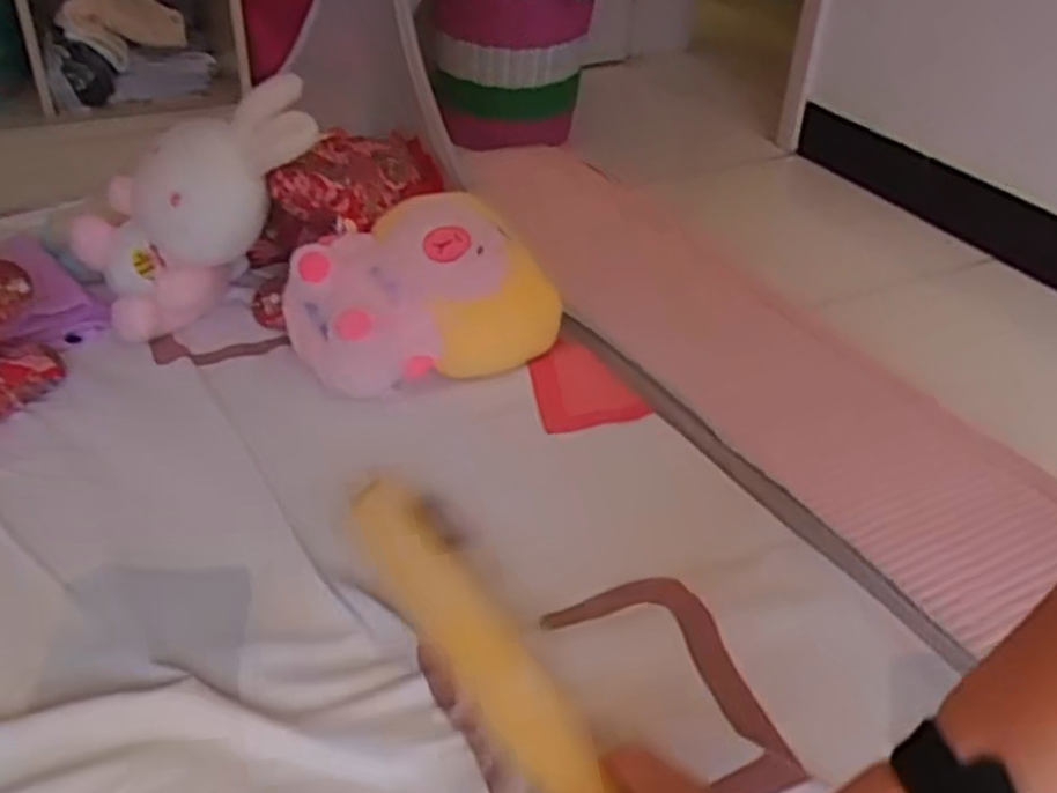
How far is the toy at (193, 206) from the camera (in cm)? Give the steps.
Opposite edges: (112, 309), (318, 124)
Real size ≈ 23.8 cm
Size in pixels = √((318 − 112)² + (309 − 124)²) = 277 px
Focal length ≈ 930 px
Depth = focal length × real size ÷ size in pixels = 930 × 23.8 ÷ 277 = 79.9 cm
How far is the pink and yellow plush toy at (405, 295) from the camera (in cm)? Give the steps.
Opposite edges: (282, 296), (561, 296)
Real size ≈ 23.3 cm
Size in pixels = 561 − 282 = 279 px
Depth = focal length × real size ÷ size in pixels = 930 × 23.3 ÷ 279 = 77.7 cm
